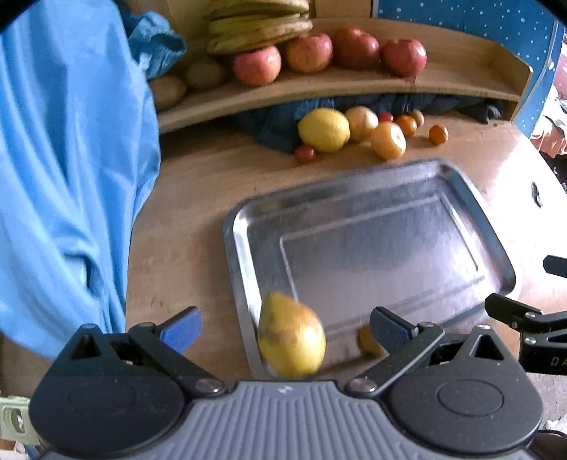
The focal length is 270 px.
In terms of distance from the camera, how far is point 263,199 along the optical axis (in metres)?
0.28

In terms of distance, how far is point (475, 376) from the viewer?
0.05 m

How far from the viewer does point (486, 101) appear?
1.017 ft

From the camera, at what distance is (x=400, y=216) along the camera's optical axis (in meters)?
0.27

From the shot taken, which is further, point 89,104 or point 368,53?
point 368,53

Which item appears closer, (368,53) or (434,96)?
(368,53)

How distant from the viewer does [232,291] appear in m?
0.25

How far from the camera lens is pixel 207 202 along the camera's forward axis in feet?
0.99

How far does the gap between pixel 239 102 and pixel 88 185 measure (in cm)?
20.3

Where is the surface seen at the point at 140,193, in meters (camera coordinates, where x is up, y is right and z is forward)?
(0.069, -0.192, 0.307)

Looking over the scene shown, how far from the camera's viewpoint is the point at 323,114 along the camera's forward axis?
0.28 metres

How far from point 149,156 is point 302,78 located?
229mm

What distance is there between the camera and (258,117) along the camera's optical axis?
319 mm

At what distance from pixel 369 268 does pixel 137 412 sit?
233 mm

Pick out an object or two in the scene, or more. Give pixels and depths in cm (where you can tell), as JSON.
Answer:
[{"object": "lemon", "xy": [324, 128], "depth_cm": 28.4}, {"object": "small brown fruit", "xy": [366, 341]}, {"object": "yellow pear", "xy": [291, 339], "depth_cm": 17.4}, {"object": "metal tray", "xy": [389, 197], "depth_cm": 27.8}]

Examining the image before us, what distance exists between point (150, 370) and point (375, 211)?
26.1cm

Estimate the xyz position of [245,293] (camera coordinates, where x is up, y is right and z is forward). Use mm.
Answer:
(-43, -36, 231)

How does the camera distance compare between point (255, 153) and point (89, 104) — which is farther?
point (255, 153)
